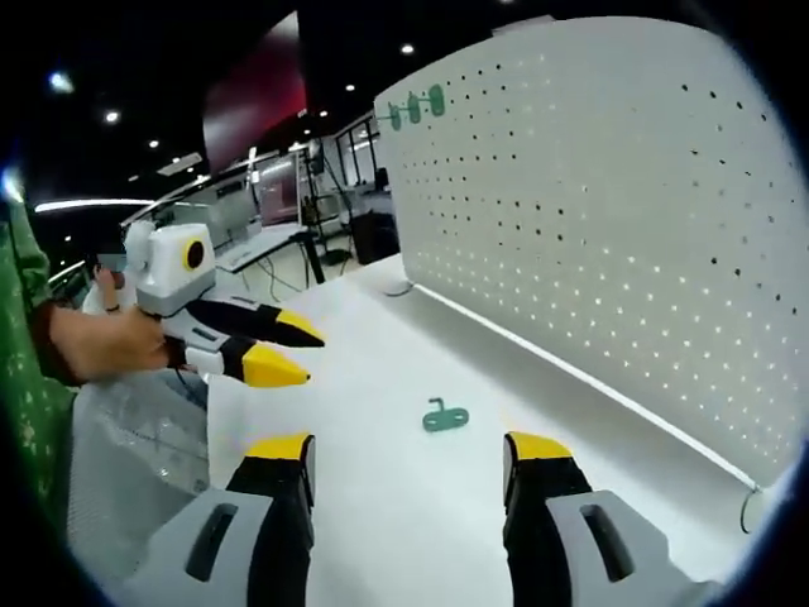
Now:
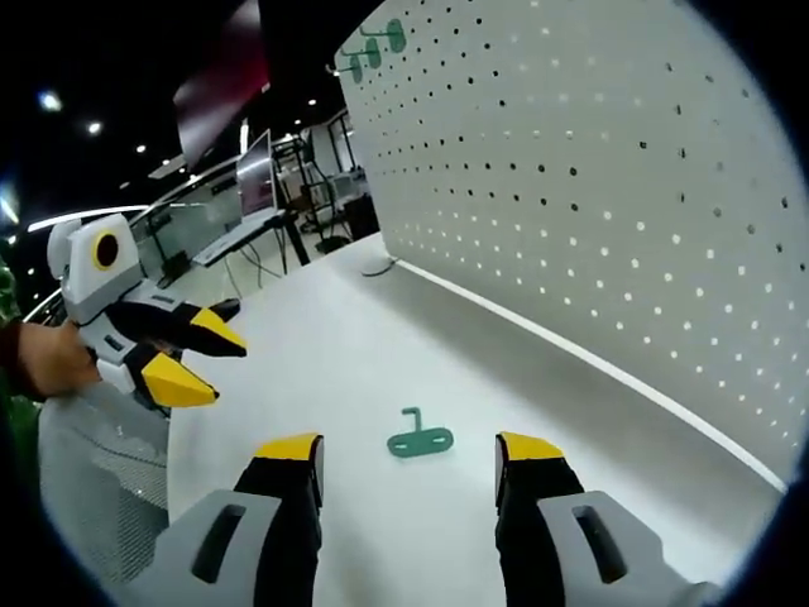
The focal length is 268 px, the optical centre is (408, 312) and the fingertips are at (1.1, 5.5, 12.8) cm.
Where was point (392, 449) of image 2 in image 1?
[425, 424]
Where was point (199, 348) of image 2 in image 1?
[278, 341]
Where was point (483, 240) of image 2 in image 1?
[492, 277]
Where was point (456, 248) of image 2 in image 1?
[469, 280]
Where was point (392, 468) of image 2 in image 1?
[424, 439]
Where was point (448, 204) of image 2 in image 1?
[466, 246]
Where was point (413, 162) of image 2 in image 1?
[440, 209]
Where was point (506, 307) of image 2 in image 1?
[510, 331]
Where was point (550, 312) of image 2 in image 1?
[549, 338]
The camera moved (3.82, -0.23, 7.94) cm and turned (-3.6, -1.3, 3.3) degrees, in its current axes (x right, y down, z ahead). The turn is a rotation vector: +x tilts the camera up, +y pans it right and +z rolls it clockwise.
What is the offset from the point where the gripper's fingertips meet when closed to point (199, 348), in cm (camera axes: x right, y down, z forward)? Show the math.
Match in image 1: (278, 341)
Lens distortion: too large to triangulate
Depth ≈ 14.4 cm
Right of the camera ≈ -14.7 cm
Down from the camera ≈ 2.5 cm
Offset = (right, down, depth) − fingertips = (-14.7, 2.5, 14.4) − (1.1, 5.5, 12.8) = (-15.8, -3.0, 1.6) cm
If I closed now, would that point be between the fingertips? no
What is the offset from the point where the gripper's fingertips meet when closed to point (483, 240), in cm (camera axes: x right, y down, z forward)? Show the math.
Match in image 1: (492, 277)
Lens distortion: too large to triangulate
Depth ≈ 24.5 cm
Right of the camera ≈ 7.2 cm
Down from the camera ≈ -6.9 cm
Offset = (right, down, depth) − fingertips = (7.2, -6.9, 24.5) − (1.1, 5.5, 12.8) = (6.1, -12.4, 11.7) cm
If I closed now, would that point be between the fingertips? no
